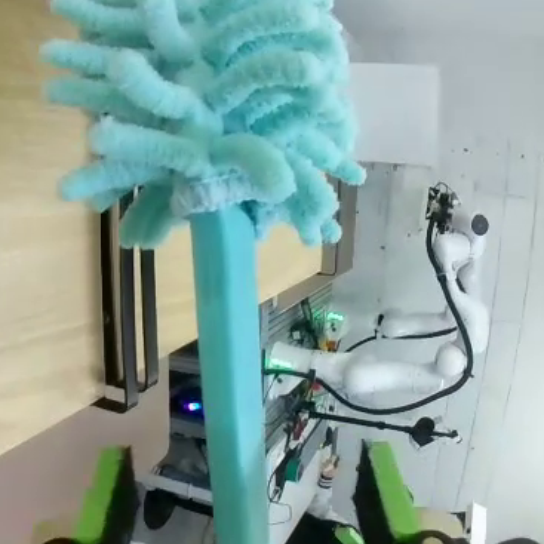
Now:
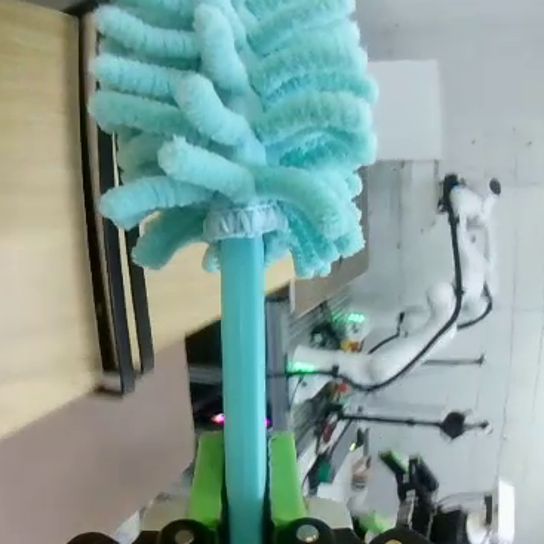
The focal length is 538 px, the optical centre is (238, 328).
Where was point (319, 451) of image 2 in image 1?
[289, 447]
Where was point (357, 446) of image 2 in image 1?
[326, 445]
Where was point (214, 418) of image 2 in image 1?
[187, 407]
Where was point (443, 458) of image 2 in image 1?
[411, 464]
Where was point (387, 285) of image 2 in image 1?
[369, 286]
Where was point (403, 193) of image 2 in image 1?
[391, 195]
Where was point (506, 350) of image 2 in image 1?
[480, 359]
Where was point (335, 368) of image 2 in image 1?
[312, 368]
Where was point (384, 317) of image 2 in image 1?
[363, 318]
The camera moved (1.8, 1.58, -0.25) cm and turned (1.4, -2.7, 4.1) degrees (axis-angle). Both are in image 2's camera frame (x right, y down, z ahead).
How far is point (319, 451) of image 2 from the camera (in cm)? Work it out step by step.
In image 1: (289, 447)
Lens distortion: small
With the camera's turn undone = (289, 447) rotated by (-1.4, 2.7, -4.1) degrees = (324, 457)
Disparity in y = 457 - 451 = 6 px, too small to triangulate
Depth ≈ 216.1 cm
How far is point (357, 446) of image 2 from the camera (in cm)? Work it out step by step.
In image 1: (326, 445)
Lens distortion: small
With the camera's turn undone = (326, 445) rotated by (-1.4, 2.7, -4.1) degrees = (362, 452)
Disparity in y = 452 - 446 = 6 px, too small to triangulate
Depth ≈ 275.5 cm
